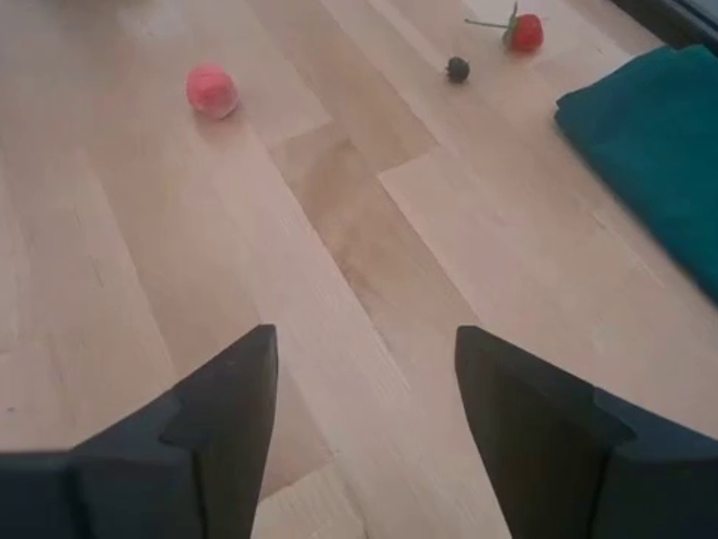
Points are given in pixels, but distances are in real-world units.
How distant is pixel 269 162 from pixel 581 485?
24.8 centimetres

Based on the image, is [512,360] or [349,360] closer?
[512,360]

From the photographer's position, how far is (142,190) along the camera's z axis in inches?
10.52

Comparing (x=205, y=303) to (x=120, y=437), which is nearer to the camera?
(x=120, y=437)

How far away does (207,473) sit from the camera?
0.06m

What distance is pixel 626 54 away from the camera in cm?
34.3

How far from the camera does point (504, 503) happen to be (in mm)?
88

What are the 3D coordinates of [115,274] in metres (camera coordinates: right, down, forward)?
(-0.125, 0.003, 0.241)

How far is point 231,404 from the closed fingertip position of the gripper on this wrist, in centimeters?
4.7

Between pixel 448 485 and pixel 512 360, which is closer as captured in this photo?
pixel 512 360

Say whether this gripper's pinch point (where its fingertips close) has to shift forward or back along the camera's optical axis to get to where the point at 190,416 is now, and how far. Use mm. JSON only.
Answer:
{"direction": "back", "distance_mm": 46}

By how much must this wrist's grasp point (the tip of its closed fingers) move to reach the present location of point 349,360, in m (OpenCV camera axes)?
(-0.009, 0.024, 0.118)

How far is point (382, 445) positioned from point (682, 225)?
0.650 feet

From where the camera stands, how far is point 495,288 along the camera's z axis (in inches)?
9.84

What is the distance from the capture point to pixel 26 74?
307 millimetres

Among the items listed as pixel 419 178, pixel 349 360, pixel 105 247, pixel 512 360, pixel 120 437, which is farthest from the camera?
pixel 419 178

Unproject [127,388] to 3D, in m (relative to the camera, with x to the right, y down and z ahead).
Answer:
(-0.105, 0.054, 0.215)

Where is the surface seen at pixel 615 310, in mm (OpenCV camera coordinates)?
(127, 20, 248)

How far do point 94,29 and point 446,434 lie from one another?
0.35 m

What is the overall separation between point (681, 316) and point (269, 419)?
234 millimetres

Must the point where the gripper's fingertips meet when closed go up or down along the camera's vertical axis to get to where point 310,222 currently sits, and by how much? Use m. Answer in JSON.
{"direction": "up", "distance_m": 0.044}

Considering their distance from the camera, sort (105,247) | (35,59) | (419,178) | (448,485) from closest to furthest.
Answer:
(448,485)
(105,247)
(419,178)
(35,59)

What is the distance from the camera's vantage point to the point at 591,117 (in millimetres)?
297

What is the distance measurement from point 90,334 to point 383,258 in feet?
0.49

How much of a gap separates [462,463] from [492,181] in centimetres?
15.6

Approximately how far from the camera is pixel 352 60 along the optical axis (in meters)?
0.33

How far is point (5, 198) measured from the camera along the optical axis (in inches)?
10.20
